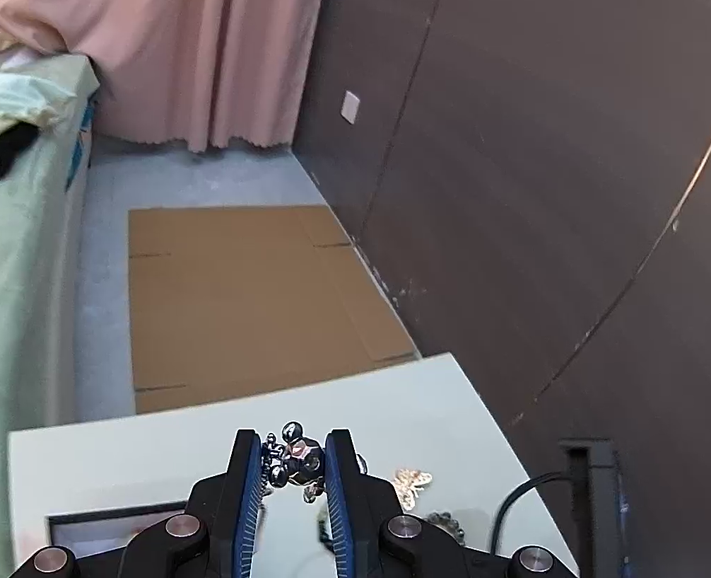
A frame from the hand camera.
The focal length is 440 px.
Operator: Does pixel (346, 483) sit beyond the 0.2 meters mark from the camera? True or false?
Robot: False.
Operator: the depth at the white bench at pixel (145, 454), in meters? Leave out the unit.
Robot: 0.287
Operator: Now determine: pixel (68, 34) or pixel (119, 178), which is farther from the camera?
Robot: pixel (119, 178)
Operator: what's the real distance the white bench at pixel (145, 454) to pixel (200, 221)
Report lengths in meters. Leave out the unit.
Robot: 1.066
